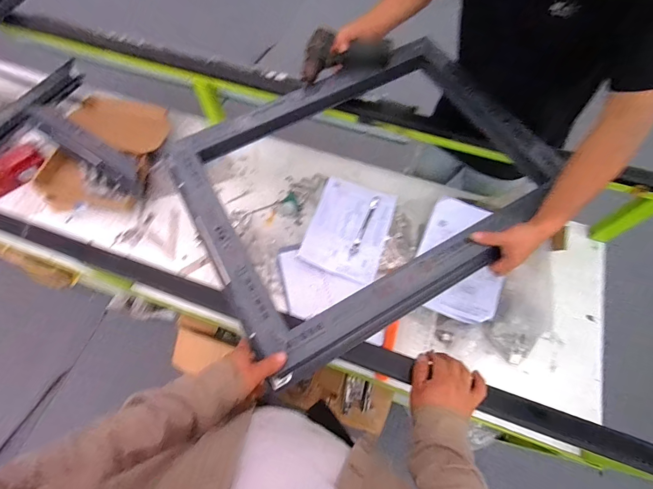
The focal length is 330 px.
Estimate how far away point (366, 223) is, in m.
0.933
